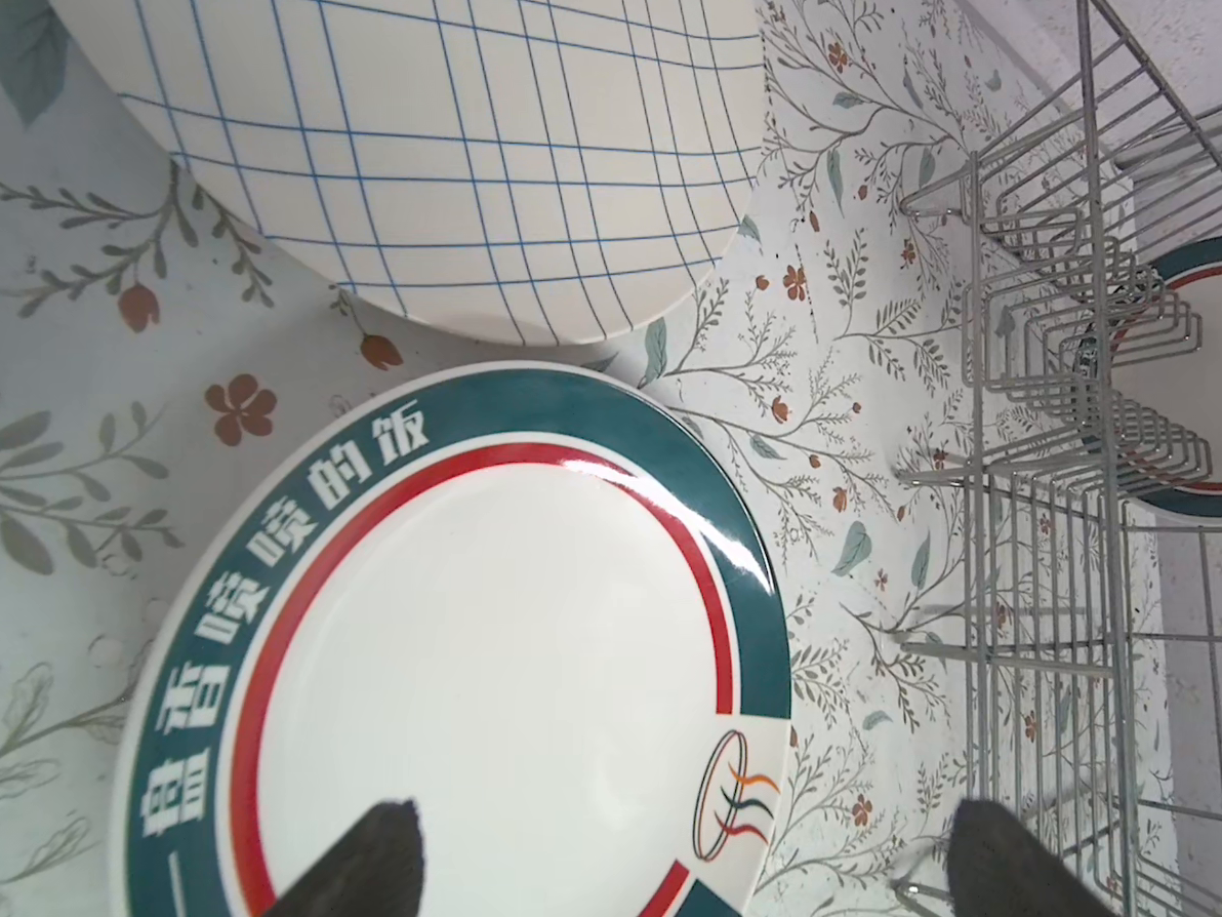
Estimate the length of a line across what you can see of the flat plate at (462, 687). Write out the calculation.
Actual size ~ 19.5 cm
Edge pixels: (129, 714), (789, 714)
Apparent size = 789 - 129 = 660 px
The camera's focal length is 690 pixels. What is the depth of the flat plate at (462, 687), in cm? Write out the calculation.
Distance from the camera = focal length * actual size / apparent size = 690 * 19.5 / 660 = 20.4 cm
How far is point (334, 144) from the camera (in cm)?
19.4
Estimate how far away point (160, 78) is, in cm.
16.8
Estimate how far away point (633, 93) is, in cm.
26.8
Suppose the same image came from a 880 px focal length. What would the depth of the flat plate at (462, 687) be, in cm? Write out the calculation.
Distance from the camera = focal length * actual size / apparent size = 880 * 19.5 / 660 = 26.0 cm
